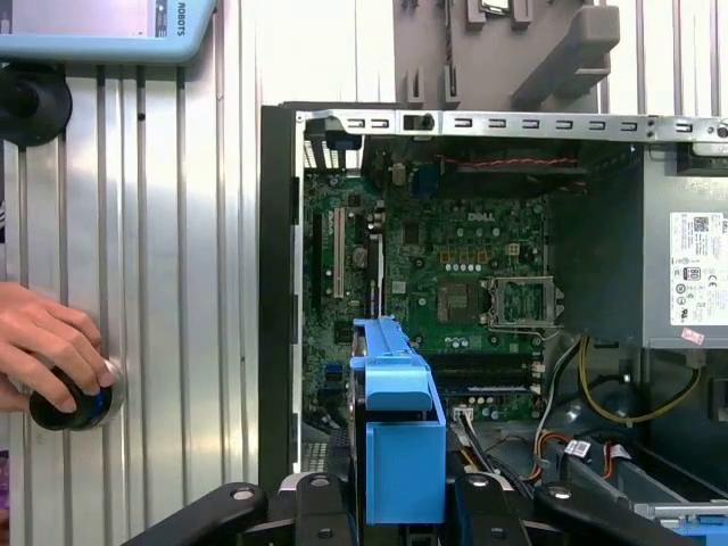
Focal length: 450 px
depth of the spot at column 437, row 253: 17 in
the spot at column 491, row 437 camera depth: 18 in
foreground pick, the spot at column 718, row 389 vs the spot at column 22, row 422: The spot at column 718, row 389
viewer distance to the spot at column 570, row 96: 18 in
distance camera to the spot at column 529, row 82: 16 in
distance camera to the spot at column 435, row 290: 17 in
